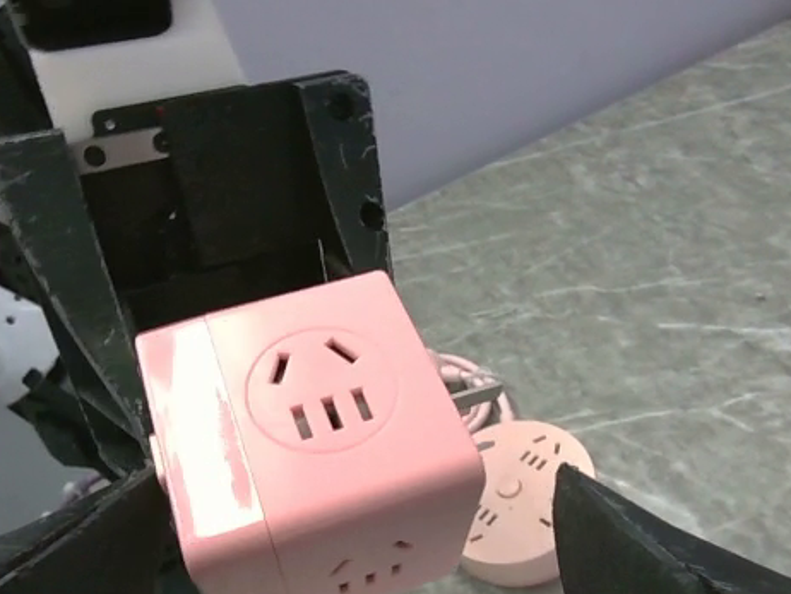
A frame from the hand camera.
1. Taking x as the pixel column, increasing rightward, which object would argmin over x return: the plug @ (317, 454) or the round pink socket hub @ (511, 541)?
The plug.
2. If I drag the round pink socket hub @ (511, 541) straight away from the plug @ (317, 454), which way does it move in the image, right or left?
Right.
